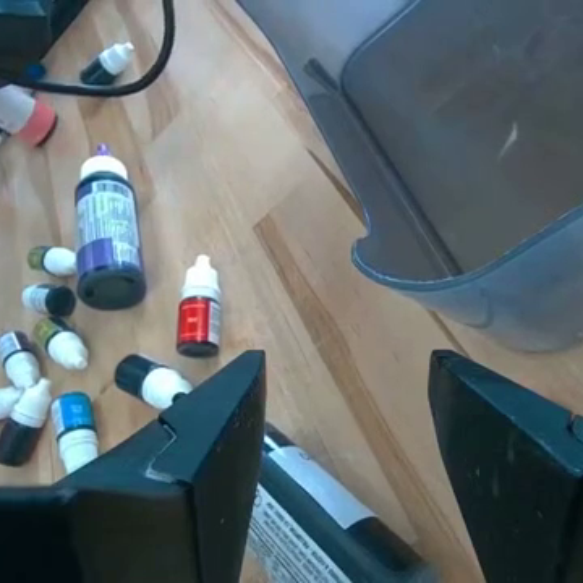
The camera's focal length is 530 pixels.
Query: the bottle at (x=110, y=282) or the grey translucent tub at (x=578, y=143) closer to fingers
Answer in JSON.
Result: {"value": "grey translucent tub"}
